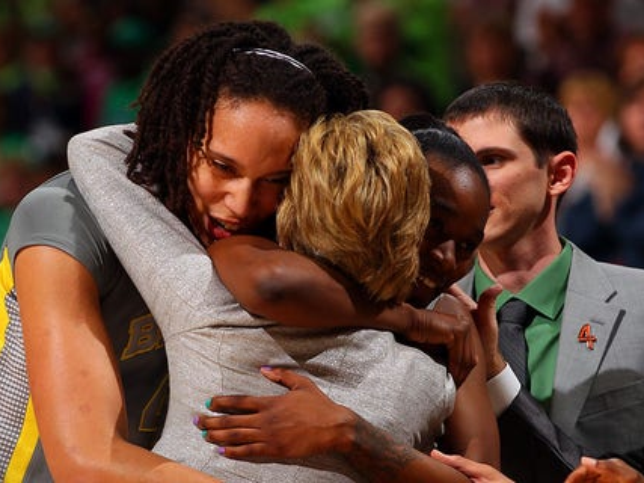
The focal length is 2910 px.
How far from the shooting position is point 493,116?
286 inches

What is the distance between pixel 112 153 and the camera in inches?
225

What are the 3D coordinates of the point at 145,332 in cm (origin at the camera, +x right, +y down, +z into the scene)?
(-34, 18, 569)

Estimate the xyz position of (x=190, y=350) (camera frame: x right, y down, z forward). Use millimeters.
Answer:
(-226, 188, 5015)

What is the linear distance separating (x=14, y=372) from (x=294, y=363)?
77 centimetres

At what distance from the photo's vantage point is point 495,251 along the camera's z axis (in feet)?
24.3

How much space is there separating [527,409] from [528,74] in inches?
336

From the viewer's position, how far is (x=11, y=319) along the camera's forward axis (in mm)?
5638

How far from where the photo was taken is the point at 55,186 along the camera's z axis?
5.68 m

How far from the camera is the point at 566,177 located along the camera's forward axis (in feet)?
24.6

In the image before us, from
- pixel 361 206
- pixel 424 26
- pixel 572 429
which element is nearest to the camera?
pixel 361 206

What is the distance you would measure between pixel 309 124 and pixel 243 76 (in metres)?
0.18

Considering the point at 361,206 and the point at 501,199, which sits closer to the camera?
the point at 361,206

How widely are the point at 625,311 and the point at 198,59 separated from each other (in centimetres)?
181

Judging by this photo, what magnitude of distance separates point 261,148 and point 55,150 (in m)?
11.5

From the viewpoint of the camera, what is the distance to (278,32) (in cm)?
586

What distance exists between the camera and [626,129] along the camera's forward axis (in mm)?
12889

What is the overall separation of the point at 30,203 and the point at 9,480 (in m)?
0.55

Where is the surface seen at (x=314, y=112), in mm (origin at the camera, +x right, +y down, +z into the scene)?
(-14, -240, 5434)

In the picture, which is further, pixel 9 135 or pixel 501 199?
pixel 9 135

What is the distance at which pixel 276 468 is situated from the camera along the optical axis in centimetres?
502

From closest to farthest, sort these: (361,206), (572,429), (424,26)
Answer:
(361,206) → (572,429) → (424,26)

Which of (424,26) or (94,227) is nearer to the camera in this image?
(94,227)
